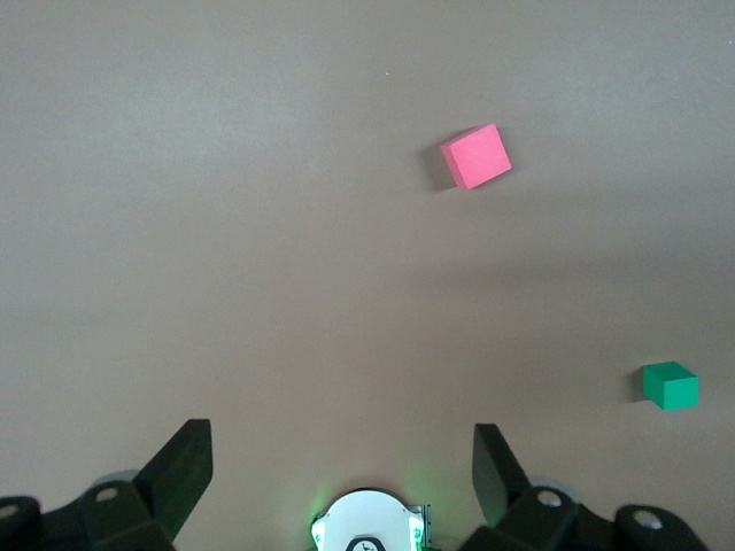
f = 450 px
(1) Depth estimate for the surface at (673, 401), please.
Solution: 65 cm.
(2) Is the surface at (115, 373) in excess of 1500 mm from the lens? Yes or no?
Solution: No.
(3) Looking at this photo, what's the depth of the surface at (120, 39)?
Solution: 55 cm.
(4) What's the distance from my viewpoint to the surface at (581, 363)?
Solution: 68 cm.
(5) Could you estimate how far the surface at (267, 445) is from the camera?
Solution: 71 cm.
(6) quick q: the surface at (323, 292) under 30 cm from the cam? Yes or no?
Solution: No.
